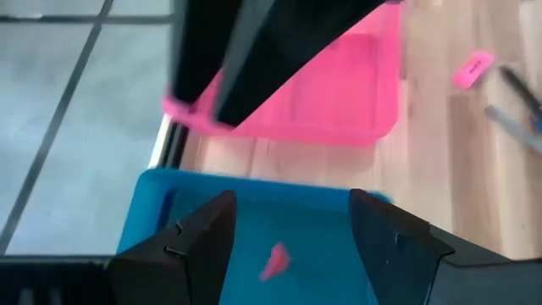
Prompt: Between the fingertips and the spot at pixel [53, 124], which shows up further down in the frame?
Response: the fingertips

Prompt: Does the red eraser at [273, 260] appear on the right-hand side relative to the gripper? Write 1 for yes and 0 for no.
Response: 0

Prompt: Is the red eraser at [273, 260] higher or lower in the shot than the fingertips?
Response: lower

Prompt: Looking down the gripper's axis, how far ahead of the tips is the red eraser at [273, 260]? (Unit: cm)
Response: 14.5 cm

